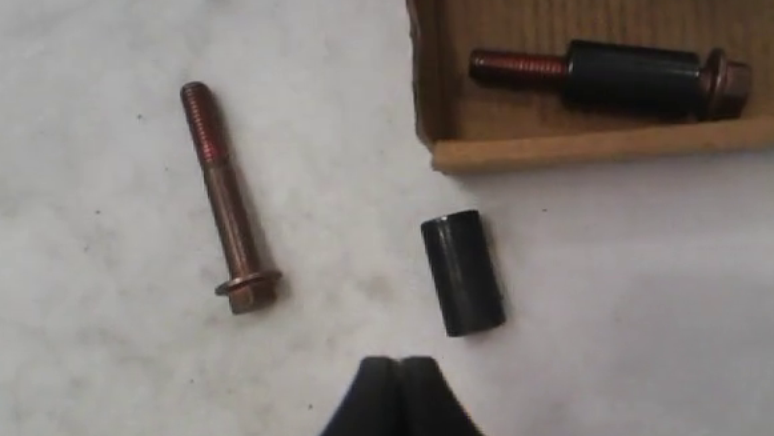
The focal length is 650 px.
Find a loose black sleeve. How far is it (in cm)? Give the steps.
Position in the image: (462, 274)
Edges: (449, 215), (479, 333)
Size in pixels = sqrt((479 - 449)**2 + (333 - 215)**2) = 122 px
Actual size ~ 3.4 cm
Distance from the camera = focal length * actual size / size in pixels = 650 * 3.4 / 122 = 18.1 cm
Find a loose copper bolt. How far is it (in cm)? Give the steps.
Position in the image: (225, 199)
Edges: (215, 98), (253, 310)
Size in pixels = sqrt((253 - 215)**2 + (310 - 98)**2) = 215 px
Actual size ~ 7.0 cm
Distance from the camera = focal length * actual size / size in pixels = 650 * 7.0 / 215 = 21.2 cm
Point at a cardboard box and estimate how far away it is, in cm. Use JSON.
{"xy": [613, 144], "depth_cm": 15.4}
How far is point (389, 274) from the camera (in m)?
0.200
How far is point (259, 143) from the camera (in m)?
0.208
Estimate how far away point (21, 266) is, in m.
0.217
